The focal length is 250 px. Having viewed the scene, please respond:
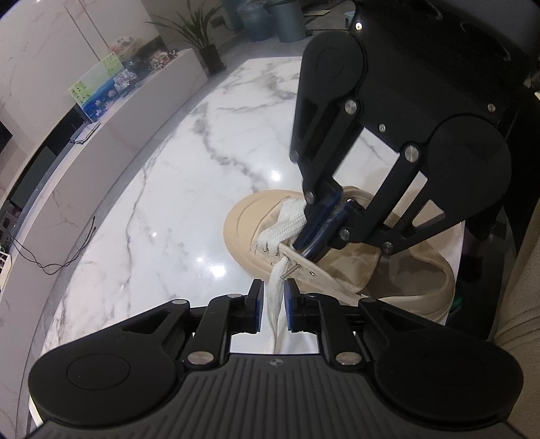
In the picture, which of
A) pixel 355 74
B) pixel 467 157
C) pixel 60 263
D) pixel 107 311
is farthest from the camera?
pixel 60 263

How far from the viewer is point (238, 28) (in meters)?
1.797

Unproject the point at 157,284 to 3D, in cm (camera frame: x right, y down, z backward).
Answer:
(-16.5, 8.5, -32.1)

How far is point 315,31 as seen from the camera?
1.649m

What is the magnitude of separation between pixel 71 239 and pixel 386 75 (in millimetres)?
1550

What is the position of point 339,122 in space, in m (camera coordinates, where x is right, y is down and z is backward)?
(0.034, -0.054, -0.122)

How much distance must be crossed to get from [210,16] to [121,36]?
2.067 ft

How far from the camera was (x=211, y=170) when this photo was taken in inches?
15.96

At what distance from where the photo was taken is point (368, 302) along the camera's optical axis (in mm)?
102

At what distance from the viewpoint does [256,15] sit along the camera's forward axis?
1.556 metres

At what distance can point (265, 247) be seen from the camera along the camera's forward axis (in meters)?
0.216

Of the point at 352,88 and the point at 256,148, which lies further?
the point at 256,148

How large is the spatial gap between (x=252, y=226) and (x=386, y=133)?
6.57 inches

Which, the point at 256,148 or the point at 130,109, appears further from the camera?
the point at 130,109

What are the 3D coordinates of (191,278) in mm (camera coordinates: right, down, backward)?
(-108, 69, -311)

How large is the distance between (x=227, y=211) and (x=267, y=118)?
8.15 inches

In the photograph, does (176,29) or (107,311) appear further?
(176,29)

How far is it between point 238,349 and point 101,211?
1.308m

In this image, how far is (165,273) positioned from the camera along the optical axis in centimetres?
32.6

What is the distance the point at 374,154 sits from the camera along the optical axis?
0.331 meters

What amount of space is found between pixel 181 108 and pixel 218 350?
1718 millimetres

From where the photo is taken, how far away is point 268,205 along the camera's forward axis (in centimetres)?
25.9

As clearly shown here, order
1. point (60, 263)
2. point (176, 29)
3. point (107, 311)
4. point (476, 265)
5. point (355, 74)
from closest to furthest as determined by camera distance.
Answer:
point (355, 74), point (107, 311), point (476, 265), point (60, 263), point (176, 29)
